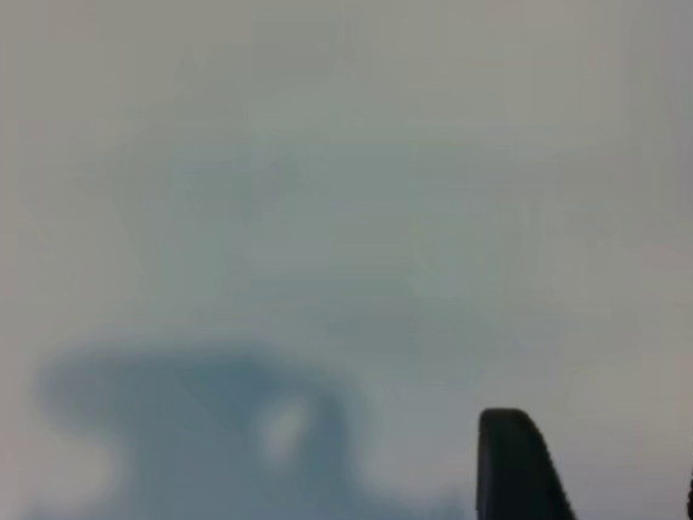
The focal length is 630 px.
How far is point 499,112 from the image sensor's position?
374 mm

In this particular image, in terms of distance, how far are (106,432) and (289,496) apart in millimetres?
91

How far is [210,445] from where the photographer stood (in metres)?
0.298

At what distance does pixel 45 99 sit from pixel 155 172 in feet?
0.286

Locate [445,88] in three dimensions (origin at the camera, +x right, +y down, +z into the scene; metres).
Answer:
(0.060, -0.104, 0.381)

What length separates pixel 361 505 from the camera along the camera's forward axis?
0.289 m

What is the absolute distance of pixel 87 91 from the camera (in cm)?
37.6

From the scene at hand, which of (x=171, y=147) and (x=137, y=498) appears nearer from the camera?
(x=137, y=498)

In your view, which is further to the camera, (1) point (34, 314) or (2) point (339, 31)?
(2) point (339, 31)

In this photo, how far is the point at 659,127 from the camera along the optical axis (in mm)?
372

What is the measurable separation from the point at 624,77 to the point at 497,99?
0.080 meters

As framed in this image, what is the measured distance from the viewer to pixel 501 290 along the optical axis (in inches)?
13.00

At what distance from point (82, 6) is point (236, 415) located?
28.3cm

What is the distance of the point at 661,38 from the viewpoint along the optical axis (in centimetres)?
39.7

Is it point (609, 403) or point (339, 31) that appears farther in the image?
point (339, 31)

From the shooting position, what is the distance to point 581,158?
0.363 m

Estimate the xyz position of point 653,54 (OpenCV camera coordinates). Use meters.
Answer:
(0.190, -0.128, 0.392)

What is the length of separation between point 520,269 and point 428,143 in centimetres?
9.1

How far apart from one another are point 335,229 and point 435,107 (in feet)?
0.329

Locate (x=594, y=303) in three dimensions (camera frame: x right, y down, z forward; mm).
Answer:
(128, 22, 328)

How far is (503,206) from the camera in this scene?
35.0 centimetres
